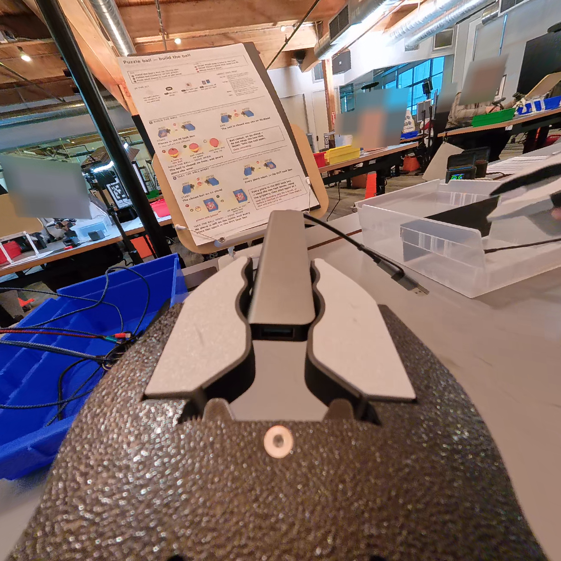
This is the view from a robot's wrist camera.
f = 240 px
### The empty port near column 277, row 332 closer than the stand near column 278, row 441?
Nope.

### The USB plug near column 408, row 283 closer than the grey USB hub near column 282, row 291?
Nope.

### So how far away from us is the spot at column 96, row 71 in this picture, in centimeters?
394.0 cm.

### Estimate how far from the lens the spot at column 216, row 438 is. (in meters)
0.049 m.

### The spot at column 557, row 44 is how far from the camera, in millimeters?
4125 mm.

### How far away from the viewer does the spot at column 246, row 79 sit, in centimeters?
53.8 cm.

